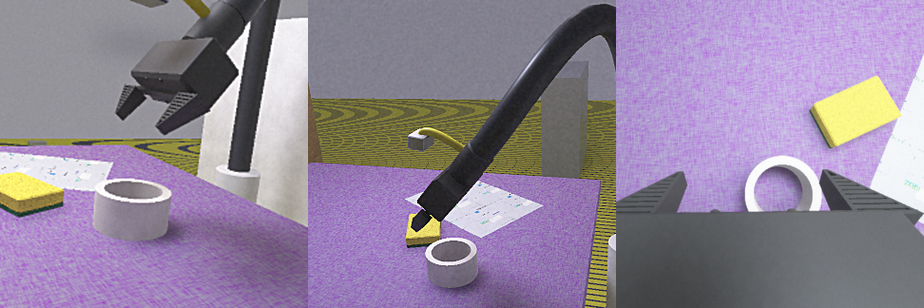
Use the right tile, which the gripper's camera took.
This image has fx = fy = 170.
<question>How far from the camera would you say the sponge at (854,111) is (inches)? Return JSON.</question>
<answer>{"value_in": 10.4}</answer>
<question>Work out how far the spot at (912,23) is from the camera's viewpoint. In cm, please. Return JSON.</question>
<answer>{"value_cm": 32.6}</answer>
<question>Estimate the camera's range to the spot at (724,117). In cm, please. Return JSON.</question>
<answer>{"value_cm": 27.1}</answer>
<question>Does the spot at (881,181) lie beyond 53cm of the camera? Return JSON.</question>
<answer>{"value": false}</answer>
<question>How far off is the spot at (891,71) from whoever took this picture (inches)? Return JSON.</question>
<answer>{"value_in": 12.2}</answer>
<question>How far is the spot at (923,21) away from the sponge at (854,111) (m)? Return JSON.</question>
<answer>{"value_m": 0.233}</answer>
